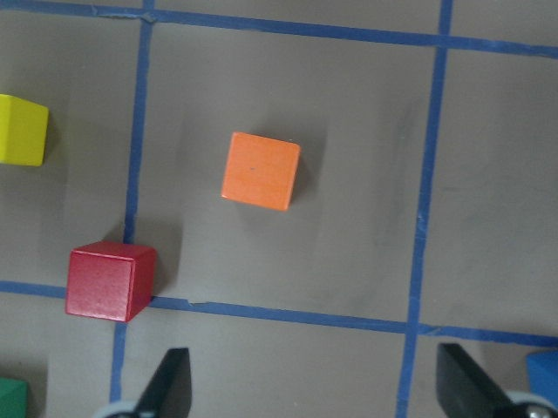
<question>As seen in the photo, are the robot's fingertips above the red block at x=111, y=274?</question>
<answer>No</answer>
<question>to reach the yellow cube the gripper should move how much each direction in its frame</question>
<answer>Left 209 millimeters / up 109 millimeters / forward 161 millimeters</answer>
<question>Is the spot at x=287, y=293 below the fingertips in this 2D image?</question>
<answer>No</answer>
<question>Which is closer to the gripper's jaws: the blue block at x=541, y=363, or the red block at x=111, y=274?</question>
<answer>The red block</answer>
